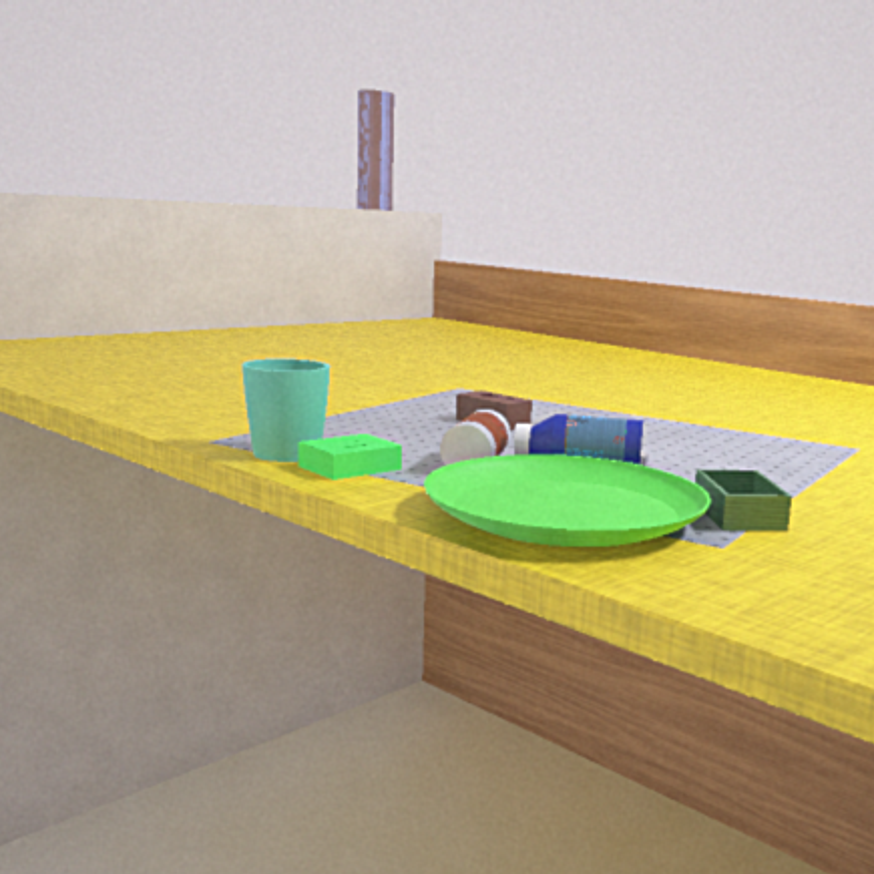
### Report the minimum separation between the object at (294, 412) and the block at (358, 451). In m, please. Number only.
0.013

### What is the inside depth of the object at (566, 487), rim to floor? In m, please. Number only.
0.017

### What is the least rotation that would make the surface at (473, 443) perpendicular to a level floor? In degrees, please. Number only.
1

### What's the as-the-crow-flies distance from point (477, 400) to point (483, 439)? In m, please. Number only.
0.232

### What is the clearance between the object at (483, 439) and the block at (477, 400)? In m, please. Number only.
0.094

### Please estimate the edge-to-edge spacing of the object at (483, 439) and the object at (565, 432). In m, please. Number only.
0.010

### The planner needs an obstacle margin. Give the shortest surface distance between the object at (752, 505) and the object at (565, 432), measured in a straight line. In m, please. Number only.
0.063

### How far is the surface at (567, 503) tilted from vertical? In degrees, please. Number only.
90

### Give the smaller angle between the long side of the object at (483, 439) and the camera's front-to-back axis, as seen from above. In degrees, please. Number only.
16

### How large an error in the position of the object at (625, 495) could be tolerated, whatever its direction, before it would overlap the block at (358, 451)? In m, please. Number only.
0.077

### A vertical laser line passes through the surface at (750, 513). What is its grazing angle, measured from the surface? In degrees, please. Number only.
0

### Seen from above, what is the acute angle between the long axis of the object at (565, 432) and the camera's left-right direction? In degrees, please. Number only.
11

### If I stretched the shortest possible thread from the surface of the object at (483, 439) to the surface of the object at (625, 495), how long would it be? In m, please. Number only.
0.011

